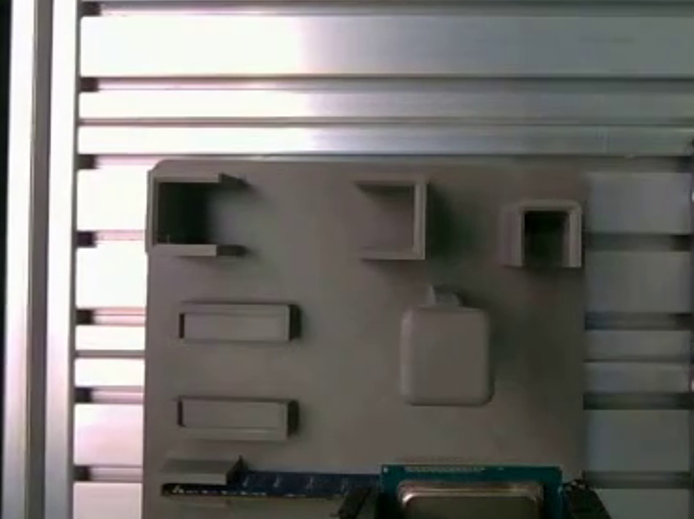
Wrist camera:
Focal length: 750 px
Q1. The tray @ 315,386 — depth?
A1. 376 millimeters or so.

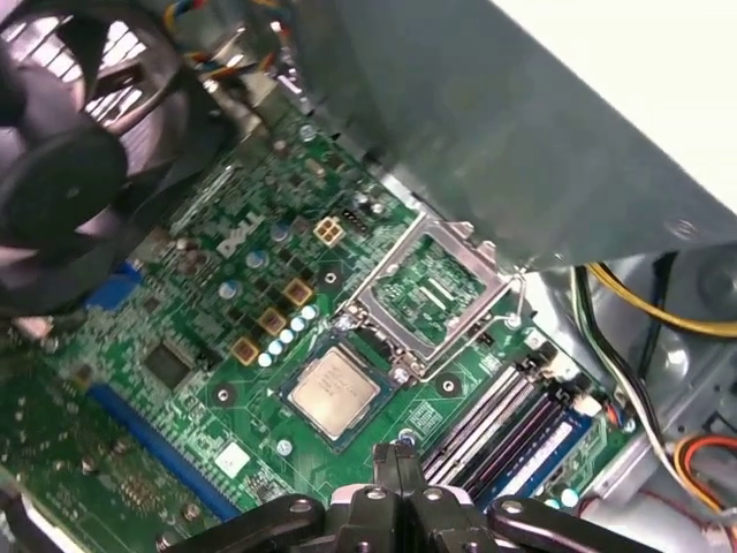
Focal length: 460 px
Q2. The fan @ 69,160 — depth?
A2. 114 millimeters or so.

